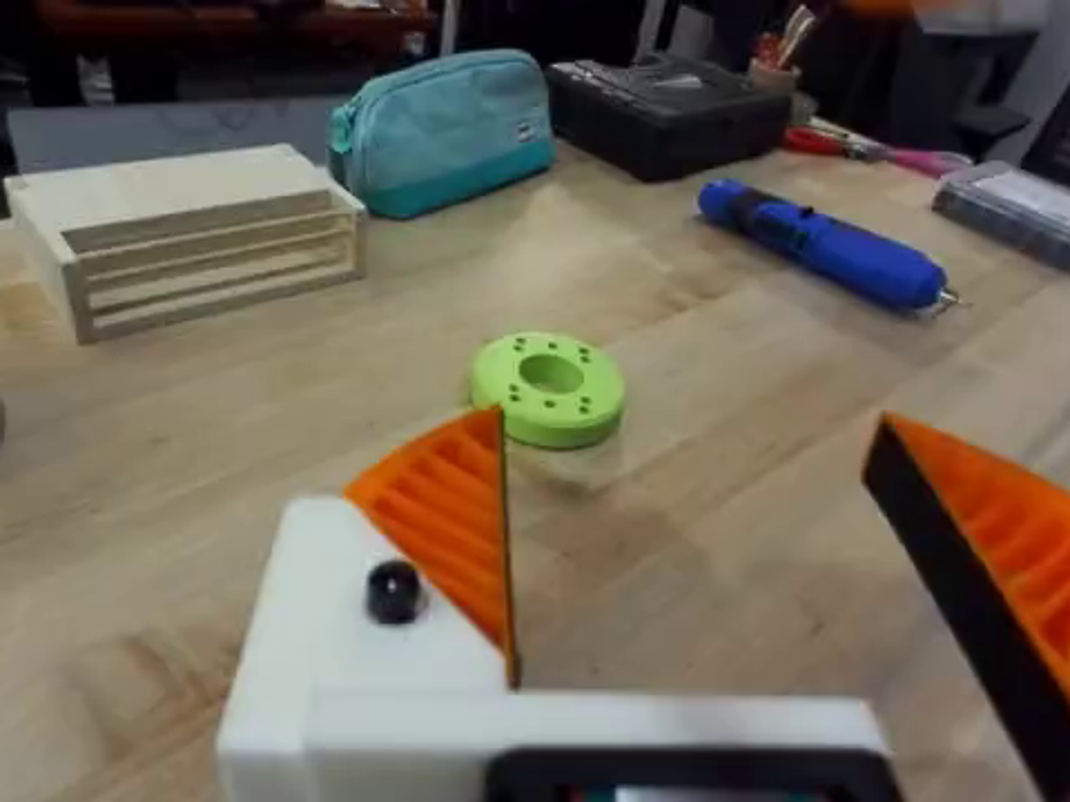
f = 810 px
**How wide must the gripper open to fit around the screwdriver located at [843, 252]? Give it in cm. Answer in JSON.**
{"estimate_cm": 4.3}

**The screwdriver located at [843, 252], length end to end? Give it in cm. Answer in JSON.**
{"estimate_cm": 22.1}

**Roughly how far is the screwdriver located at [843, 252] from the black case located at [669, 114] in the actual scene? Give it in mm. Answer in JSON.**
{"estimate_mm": 214}

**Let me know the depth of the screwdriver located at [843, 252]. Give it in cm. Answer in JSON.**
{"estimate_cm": 62.6}

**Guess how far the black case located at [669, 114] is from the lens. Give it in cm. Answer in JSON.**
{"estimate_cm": 73.6}

